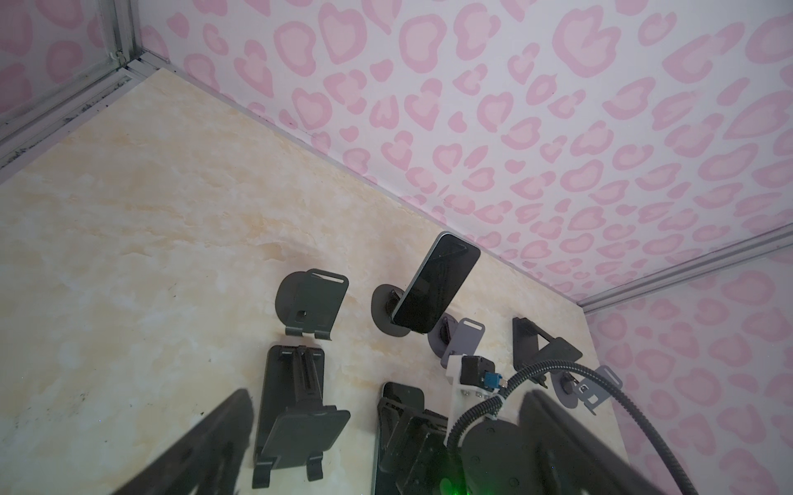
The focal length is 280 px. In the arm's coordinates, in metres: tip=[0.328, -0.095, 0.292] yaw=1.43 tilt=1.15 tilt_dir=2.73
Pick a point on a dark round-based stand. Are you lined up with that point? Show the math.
Dark round-based stand: at (383, 316)
Spot straight below the gripper: (242, 442)
Gap right in the picture ≈ 0.167 m
Gap up in the picture ≈ 0.161 m
Picture right, in the arm's axes = (cos(yaw), sin(yaw)) = (cos(1.43), sin(1.43)) = (0.140, 0.990)
Picture up, in the arm's axes = (-sin(yaw), cos(yaw)) = (-0.990, 0.140)
Move = gap right × picture right + gap up × picture up = 0.167 × (0.140, 0.990) + 0.161 × (-0.990, 0.140) = (-0.136, 0.188) m
New position = tip + move = (0.328, -0.095) + (-0.136, 0.188) = (0.192, 0.093) m
Distance to move = √((-0.136)² + 0.188²) = 0.232 m
Lined up (within 0.02 m)? 0.232 ≥ 0.02, so no
